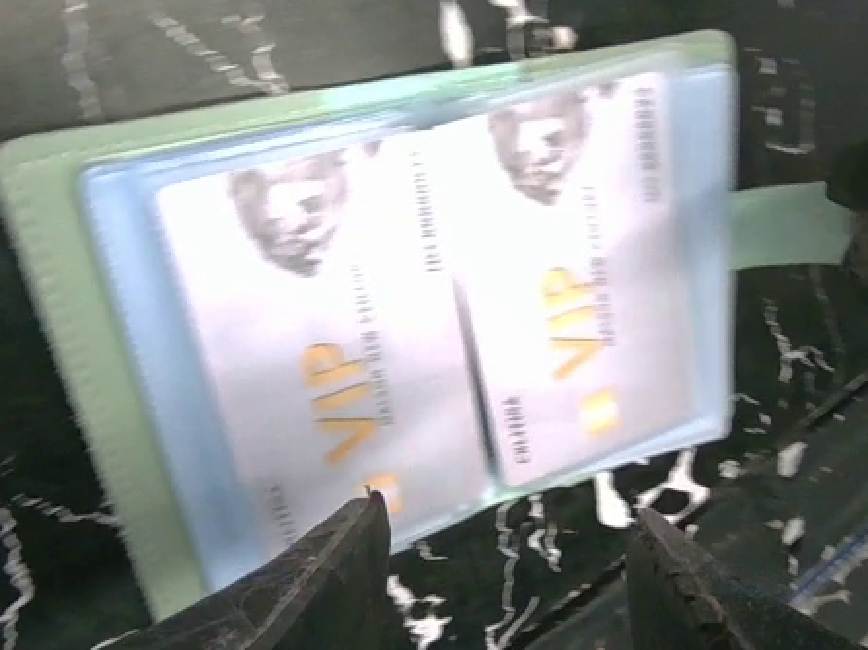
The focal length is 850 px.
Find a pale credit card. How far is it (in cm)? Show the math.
Position in the image: (314, 275)
Edges: (211, 378), (458, 316)
Size in pixels = sqrt((458 - 211)^2 + (378 - 316)^2) = 255 px
Real size: about 5.3 cm
Distance = focal length * real size / size in pixels = 850 * 5.3 / 255 = 17.7 cm
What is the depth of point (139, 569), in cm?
17.4
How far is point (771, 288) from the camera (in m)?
0.251
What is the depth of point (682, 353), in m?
0.213
